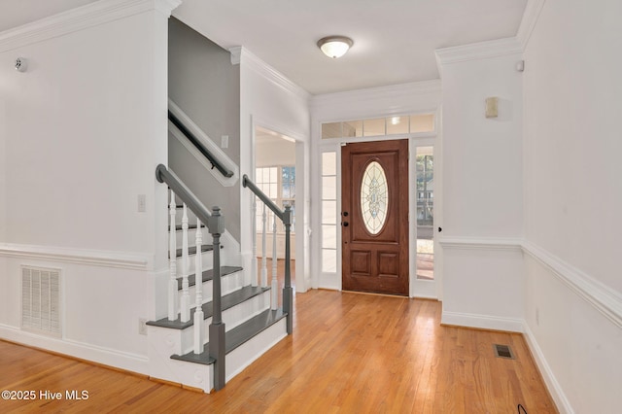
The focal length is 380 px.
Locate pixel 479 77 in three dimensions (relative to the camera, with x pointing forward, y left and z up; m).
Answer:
(3.71, -1.67, 1.28)

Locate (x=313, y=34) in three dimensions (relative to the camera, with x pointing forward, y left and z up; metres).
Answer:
(3.42, -0.02, 1.57)

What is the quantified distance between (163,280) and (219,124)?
5.98 ft

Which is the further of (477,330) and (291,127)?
(291,127)

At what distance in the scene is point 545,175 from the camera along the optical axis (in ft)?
8.66

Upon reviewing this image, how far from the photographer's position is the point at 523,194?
11.7 feet

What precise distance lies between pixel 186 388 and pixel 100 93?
7.27 feet

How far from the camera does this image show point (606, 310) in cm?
148

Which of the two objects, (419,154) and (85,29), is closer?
(85,29)

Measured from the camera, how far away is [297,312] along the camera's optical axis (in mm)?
4258

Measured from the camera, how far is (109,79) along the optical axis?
2805mm

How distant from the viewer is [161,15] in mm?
2703

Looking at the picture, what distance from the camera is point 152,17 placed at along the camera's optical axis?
104 inches

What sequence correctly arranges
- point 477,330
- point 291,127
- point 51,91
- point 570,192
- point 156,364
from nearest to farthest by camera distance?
point 570,192
point 156,364
point 51,91
point 477,330
point 291,127

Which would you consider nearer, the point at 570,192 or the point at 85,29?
the point at 570,192

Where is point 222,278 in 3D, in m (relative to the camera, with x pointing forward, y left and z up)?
(3.32, 0.79, -0.63)

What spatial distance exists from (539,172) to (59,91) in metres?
3.80

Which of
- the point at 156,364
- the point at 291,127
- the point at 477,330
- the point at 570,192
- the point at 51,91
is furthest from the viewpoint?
the point at 291,127

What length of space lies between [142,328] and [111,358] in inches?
15.8

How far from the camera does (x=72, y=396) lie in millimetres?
2375

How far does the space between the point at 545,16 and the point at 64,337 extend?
4.28m

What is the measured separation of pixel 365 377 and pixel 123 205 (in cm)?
215

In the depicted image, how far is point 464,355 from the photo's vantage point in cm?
309
